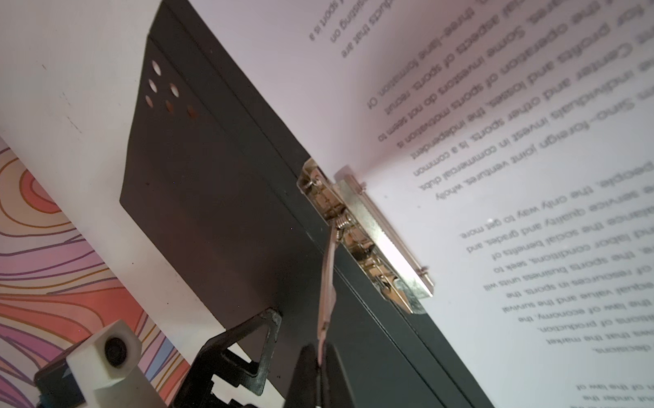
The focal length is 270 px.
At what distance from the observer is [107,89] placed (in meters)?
0.210

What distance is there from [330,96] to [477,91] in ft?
0.187

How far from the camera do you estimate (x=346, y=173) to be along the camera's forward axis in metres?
0.138

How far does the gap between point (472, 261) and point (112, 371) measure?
228 millimetres

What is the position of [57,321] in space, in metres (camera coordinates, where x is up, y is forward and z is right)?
(-0.201, 0.482, -0.493)

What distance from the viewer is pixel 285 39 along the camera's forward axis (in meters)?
0.119

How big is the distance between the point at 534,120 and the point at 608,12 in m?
0.028

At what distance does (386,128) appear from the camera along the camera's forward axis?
0.383 ft

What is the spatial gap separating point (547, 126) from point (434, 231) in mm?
57

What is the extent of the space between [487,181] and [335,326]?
5.96 inches

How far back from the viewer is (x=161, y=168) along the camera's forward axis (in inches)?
8.86

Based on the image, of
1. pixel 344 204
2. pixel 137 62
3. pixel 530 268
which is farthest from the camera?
pixel 137 62

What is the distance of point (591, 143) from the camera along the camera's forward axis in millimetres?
88

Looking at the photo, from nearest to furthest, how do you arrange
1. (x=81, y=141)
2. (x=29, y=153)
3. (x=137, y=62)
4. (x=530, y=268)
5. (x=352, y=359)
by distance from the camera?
(x=530, y=268), (x=137, y=62), (x=352, y=359), (x=81, y=141), (x=29, y=153)

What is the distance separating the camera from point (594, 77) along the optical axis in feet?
0.266

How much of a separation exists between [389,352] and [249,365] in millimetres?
148

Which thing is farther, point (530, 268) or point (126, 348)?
point (126, 348)

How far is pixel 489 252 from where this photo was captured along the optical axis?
0.122 metres

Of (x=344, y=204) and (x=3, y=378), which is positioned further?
(x=3, y=378)

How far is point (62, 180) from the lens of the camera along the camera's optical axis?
0.388 meters

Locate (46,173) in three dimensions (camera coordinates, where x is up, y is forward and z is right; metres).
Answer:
(0.045, 0.412, -0.441)

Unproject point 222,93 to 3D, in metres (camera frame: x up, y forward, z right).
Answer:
(0.058, 0.151, -0.059)

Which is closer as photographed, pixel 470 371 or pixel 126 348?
pixel 470 371
